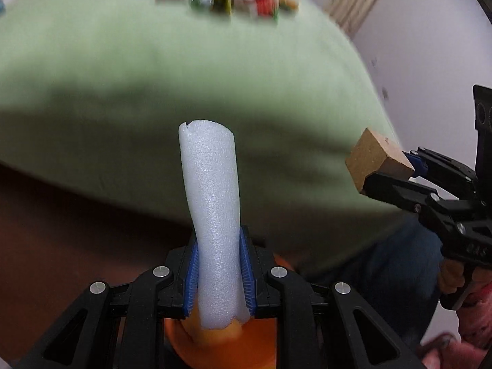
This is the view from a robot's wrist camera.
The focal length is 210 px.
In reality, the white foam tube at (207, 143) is 2.5 centimetres wide.
